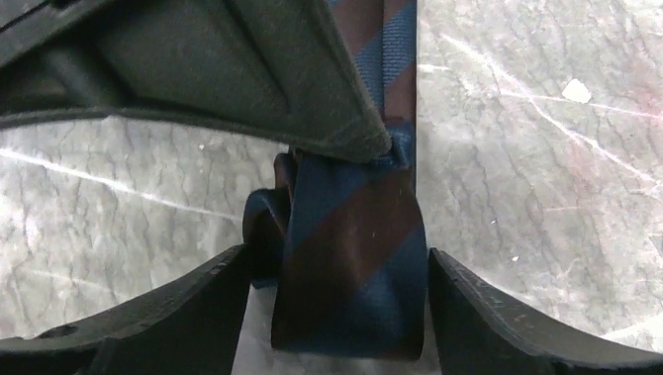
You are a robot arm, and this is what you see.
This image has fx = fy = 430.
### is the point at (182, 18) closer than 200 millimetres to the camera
Yes.

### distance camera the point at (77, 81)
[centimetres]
10.3 centimetres.

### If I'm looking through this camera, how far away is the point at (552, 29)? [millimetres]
167 millimetres.

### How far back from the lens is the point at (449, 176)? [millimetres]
158 millimetres.

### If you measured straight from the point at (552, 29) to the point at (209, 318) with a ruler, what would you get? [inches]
6.5 inches.

